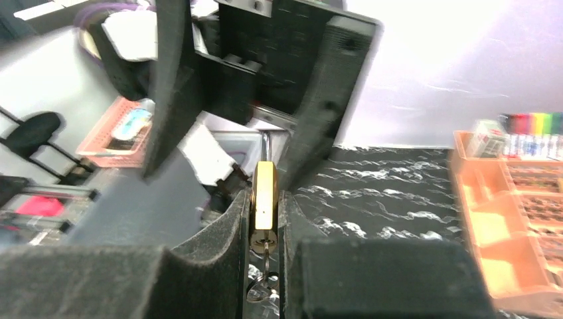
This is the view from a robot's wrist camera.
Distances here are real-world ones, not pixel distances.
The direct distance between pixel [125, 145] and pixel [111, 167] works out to 88 mm.
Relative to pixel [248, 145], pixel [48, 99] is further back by 1134 mm.
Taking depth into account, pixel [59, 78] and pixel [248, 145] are 2020 mm apart.
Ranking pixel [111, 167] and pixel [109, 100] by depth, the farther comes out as pixel [109, 100].
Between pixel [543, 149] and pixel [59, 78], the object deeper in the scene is pixel [59, 78].
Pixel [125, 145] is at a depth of 890 mm.
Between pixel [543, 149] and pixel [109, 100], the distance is 2809 mm.
